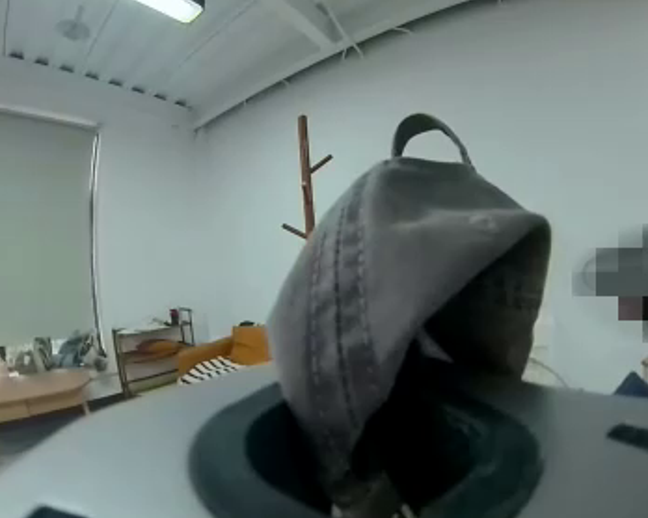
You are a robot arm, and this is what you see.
Q1. What is the depth value of pixel (220,327)?
A. 5.4 m B. 1.4 m C. 0.7 m D. 2.8 m
A1. D

Q2. Which is at less depth: the coat rack seen at (304,177) or the cap seen at (388,297)?
A. the cap B. the coat rack
A2. A

Q3. I want to know how far pixel (462,17) is from the camera.
A. 0.6 m B. 1.3 m
A3. B

Q4. I want to know how far pixel (436,114) is from the camera.
A. 1.0 m B. 0.7 m C. 0.5 m D. 1.5 m
A4. D

Q5. How far does pixel (133,40) lie from the point of view of this shot?
A. 0.8 m B. 1.5 m C. 0.4 m
A5. B

